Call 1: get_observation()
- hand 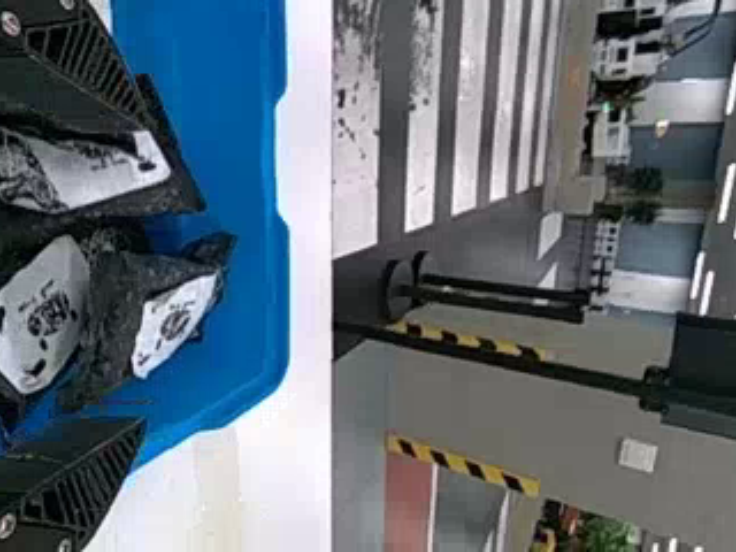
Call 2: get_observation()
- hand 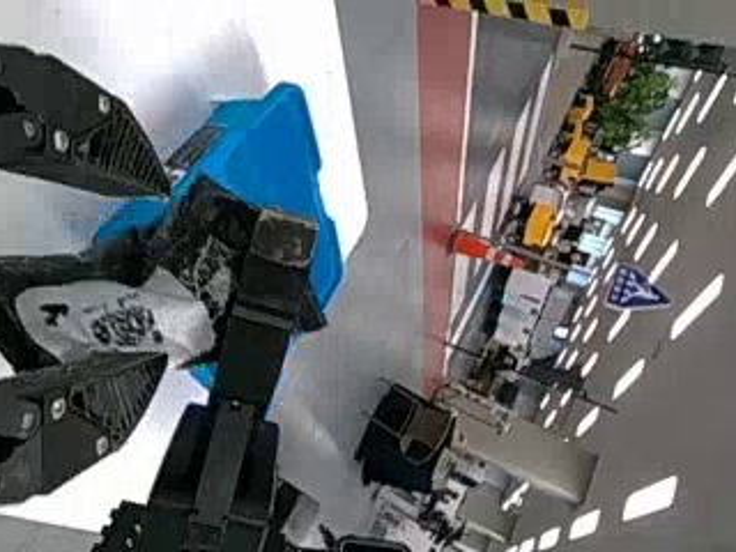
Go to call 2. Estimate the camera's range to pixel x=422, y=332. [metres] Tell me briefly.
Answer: Approximately 5.53 m.
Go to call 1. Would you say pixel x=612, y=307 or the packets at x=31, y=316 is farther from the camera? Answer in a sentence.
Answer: Pixel x=612, y=307 is farther.
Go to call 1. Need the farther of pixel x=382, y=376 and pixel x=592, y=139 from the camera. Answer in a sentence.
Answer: It's pixel x=592, y=139.
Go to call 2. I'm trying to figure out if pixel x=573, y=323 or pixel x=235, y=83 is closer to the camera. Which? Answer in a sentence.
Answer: That would be pixel x=235, y=83.
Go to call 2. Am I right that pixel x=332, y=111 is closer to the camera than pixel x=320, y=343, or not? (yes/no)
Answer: Yes
